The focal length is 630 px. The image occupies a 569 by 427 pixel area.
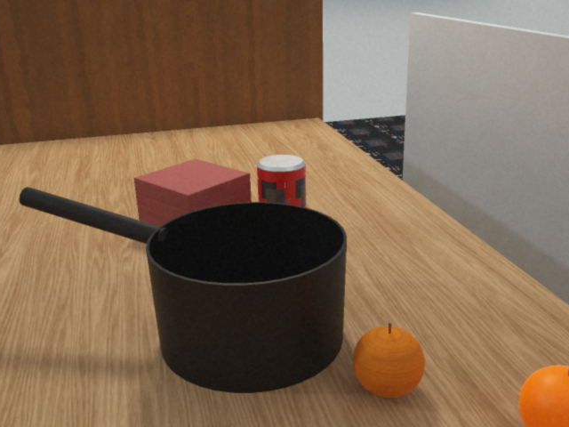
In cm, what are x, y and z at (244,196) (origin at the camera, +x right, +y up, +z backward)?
(-5.9, 2.5, -91.7)

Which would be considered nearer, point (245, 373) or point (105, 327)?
point (245, 373)

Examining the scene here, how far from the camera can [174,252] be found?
68.8 cm

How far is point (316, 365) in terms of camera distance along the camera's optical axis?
601 mm

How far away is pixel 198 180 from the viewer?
0.89m

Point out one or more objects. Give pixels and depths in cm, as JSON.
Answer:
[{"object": "pot", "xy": [236, 318], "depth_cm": 55.1}]

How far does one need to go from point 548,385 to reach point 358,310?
0.839 ft

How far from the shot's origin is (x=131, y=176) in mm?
1191

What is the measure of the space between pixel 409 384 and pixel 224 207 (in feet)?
0.95

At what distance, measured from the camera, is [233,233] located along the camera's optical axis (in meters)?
0.73

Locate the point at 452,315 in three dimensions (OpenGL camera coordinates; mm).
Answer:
(187, -114, -700)

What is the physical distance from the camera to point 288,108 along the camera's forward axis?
61.66 inches

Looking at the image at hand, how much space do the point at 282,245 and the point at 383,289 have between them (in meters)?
0.14

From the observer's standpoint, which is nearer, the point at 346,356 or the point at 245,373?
the point at 245,373

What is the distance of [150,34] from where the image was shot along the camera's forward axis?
142.4 cm

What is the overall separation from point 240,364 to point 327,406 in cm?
8.7

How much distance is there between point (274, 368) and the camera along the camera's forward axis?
576mm

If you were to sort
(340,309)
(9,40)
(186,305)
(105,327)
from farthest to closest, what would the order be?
1. (9,40)
2. (105,327)
3. (340,309)
4. (186,305)
